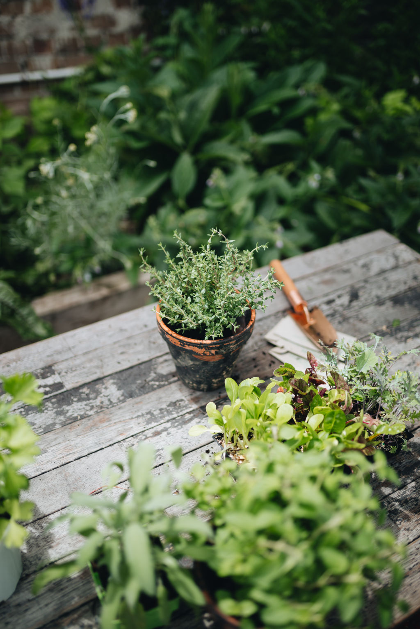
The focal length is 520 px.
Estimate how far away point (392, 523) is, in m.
0.638
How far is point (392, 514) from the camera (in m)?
0.647
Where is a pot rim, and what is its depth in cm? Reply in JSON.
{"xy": [198, 340], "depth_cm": 69.1}
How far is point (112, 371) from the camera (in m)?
0.817
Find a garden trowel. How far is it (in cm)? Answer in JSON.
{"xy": [302, 311], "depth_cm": 87.7}
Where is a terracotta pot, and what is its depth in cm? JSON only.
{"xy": [205, 354], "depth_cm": 70.4}
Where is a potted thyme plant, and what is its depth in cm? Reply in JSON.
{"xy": [208, 307], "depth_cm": 70.7}
